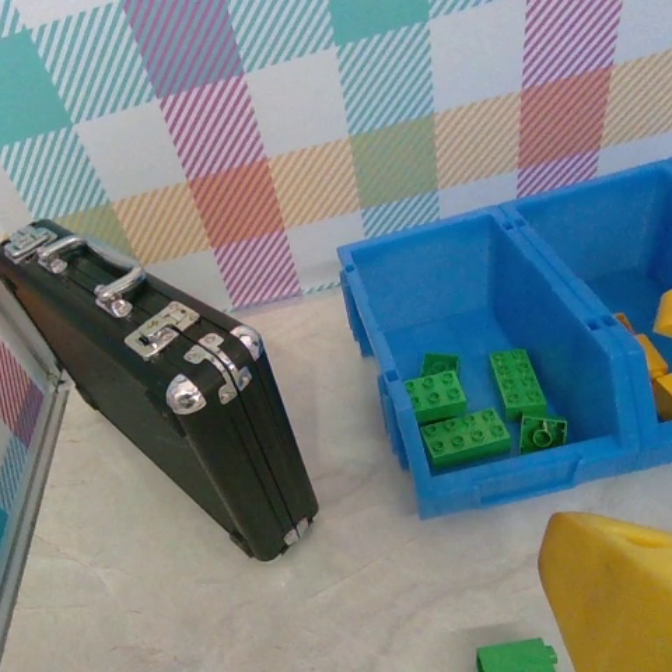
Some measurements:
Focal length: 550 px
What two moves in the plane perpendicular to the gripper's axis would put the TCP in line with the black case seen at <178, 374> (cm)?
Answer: Left 4.4 cm, down 7.4 cm
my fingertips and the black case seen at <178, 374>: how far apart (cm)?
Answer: Approximately 20.6 cm
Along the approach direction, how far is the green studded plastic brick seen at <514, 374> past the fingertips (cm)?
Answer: Approximately 34.2 cm
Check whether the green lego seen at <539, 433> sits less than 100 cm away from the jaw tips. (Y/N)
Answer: Y
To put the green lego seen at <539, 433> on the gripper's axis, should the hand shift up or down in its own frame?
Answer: Down
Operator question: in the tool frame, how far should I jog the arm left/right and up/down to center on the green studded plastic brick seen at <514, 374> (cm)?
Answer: Right 22.0 cm, down 16.3 cm
